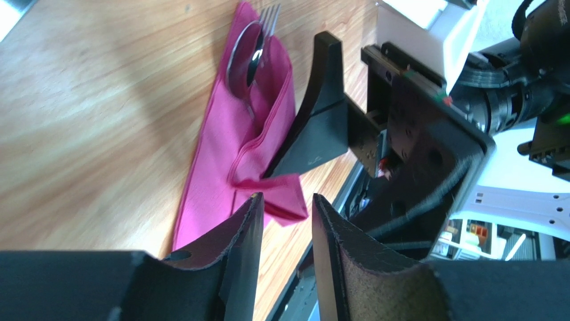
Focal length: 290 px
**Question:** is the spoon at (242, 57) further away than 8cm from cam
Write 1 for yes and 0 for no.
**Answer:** 1

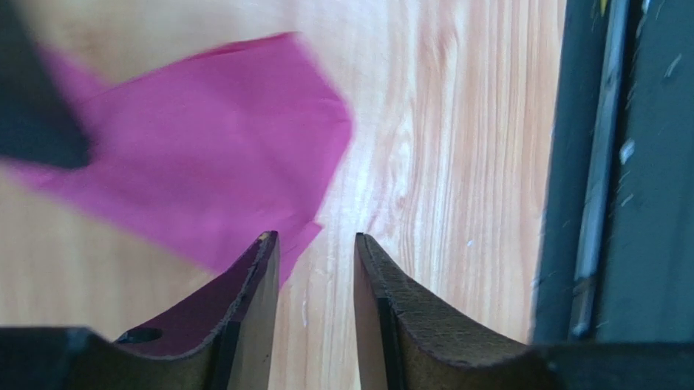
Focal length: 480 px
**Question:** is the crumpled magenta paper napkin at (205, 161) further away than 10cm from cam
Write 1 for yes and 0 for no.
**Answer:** 1

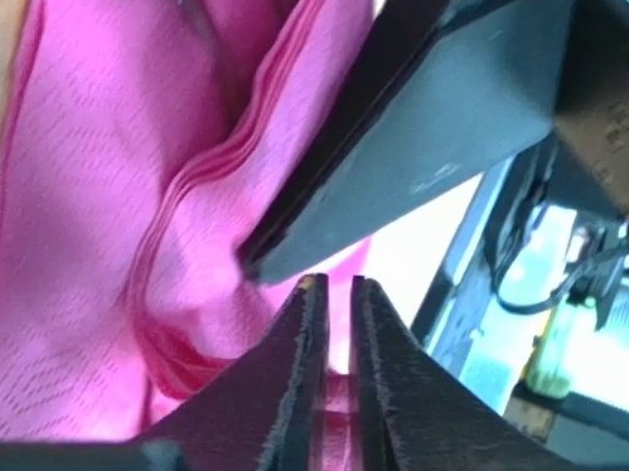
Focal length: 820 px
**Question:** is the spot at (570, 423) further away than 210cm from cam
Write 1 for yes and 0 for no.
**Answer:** 1

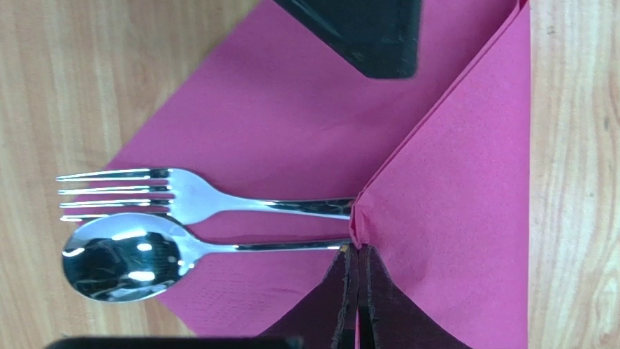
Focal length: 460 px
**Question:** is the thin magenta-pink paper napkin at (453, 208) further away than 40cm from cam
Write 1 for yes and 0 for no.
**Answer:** 0

